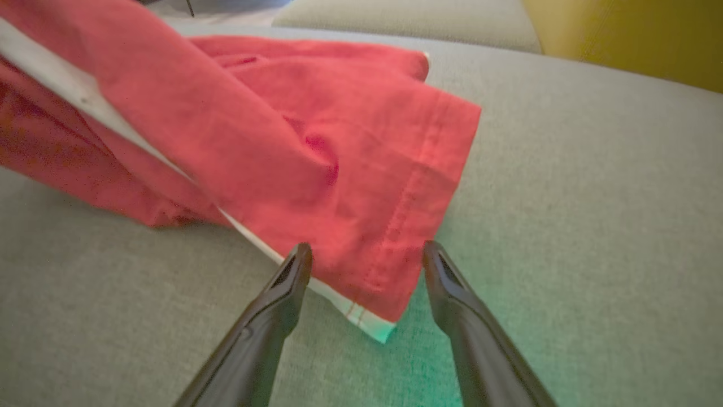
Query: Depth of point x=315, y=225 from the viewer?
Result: I'd say 0.116 m.
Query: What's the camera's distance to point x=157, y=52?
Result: Maybe 0.113 m.
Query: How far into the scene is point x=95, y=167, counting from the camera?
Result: Around 0.149 m.
